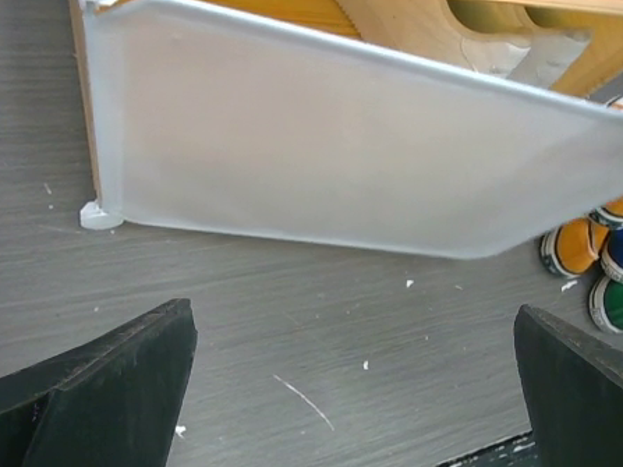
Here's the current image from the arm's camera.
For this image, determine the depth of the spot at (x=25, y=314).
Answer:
475 millimetres from the camera.
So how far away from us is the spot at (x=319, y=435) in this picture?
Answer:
Roughly 518 millimetres from the viewpoint.
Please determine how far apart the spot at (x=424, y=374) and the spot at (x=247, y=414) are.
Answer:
Roughly 193 millimetres in a straight line.
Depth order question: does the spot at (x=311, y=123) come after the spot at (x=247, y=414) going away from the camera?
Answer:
Nope
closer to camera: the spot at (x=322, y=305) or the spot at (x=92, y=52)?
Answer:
The spot at (x=92, y=52), by the look of it.
